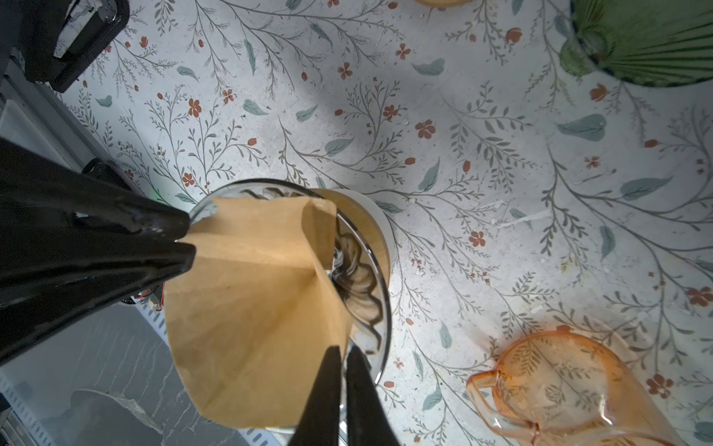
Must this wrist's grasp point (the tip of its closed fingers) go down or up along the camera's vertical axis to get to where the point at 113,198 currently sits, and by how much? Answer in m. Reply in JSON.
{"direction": "up", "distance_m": 0.057}

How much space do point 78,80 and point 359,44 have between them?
14.67 inches

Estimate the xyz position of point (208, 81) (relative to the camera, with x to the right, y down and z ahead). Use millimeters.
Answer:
(-152, -142, 279)

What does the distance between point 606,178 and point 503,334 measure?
0.149m

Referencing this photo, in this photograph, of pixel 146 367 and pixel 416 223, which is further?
pixel 146 367

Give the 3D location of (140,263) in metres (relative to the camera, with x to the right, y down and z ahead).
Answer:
(-0.067, 0.014, 0.083)

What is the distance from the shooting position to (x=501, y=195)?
220 mm

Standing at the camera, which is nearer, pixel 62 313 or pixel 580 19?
pixel 62 313

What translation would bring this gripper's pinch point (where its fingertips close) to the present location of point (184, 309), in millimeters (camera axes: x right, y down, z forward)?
(-79, -8, 30)

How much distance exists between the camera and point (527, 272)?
221mm

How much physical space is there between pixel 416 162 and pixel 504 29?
12.0cm

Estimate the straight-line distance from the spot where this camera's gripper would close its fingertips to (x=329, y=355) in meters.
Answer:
0.012

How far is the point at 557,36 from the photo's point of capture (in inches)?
7.77

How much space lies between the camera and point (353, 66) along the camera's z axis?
238mm

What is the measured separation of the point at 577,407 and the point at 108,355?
0.575 metres

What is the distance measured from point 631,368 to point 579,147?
0.179 m

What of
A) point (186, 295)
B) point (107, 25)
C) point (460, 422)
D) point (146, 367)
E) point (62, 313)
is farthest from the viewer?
point (146, 367)

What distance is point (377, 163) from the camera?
0.798 feet

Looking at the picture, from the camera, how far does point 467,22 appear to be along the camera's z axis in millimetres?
211

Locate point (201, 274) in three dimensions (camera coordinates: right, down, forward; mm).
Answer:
(-74, 28, 129)

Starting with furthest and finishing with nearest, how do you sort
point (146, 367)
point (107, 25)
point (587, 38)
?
point (146, 367), point (107, 25), point (587, 38)

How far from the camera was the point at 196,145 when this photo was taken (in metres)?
0.292

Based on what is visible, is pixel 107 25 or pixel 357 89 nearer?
pixel 357 89

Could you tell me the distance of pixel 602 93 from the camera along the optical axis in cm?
19.4

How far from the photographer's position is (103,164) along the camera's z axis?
0.323 metres

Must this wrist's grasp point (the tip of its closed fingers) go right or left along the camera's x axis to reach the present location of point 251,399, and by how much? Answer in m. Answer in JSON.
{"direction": "left", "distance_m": 0.042}

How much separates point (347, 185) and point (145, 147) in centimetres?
26.1
